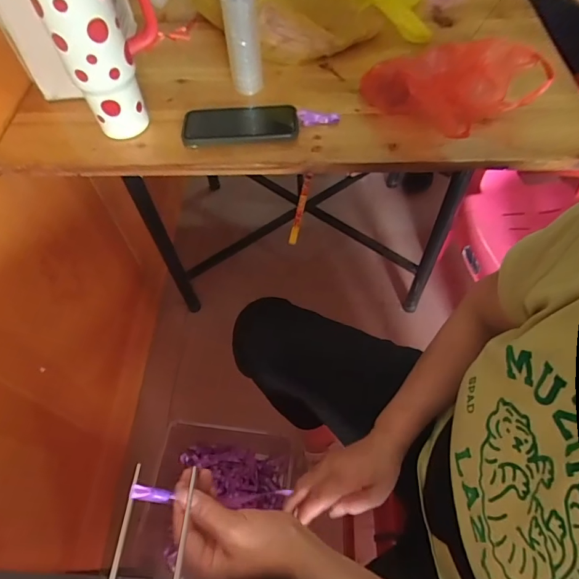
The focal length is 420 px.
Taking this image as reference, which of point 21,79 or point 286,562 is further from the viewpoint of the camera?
point 21,79

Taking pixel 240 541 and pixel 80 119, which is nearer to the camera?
pixel 240 541

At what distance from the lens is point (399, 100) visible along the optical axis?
0.607m

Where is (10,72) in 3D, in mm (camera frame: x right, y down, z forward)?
(-442, -345, 662)

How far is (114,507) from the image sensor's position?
0.875m

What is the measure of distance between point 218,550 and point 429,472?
0.867 ft

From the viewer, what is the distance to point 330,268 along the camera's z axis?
4.477 feet

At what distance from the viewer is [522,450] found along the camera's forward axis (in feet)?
0.990

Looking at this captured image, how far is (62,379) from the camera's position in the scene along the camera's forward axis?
804 mm

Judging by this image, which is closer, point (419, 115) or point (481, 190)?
point (419, 115)

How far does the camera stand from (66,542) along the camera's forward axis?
0.754 m

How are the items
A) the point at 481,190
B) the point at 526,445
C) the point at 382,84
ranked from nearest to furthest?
the point at 526,445
the point at 382,84
the point at 481,190

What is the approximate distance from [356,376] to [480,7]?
75.1 centimetres

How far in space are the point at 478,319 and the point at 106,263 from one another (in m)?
0.977

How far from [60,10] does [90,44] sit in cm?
4.1

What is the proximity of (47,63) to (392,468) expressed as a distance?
731mm

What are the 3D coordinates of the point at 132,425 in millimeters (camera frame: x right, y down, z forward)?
(-389, 337, 1031)

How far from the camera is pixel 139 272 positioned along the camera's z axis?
1.226 meters

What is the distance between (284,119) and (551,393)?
21.58 inches

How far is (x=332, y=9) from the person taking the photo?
0.690 metres

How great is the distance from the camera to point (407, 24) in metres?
0.722

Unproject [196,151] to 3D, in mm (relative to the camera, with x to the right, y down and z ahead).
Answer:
(-131, -196, 590)

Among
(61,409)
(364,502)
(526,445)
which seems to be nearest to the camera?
(526,445)
